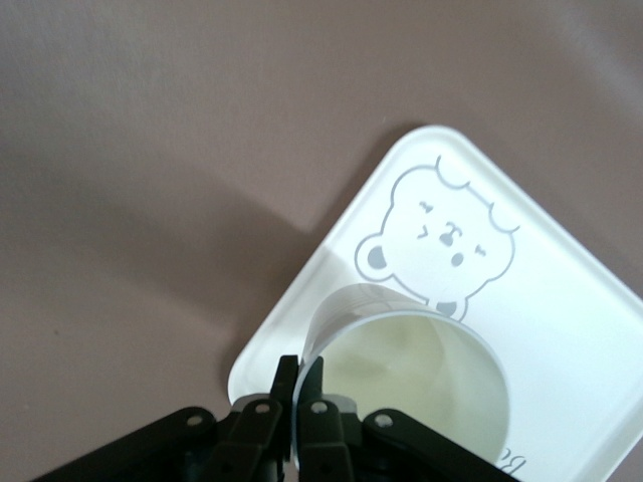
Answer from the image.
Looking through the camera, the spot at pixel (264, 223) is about 23.3 centimeters away.
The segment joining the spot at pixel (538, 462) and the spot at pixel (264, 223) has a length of 28.6 centimeters.
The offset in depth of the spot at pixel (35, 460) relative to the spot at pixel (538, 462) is -7.2 centimeters.
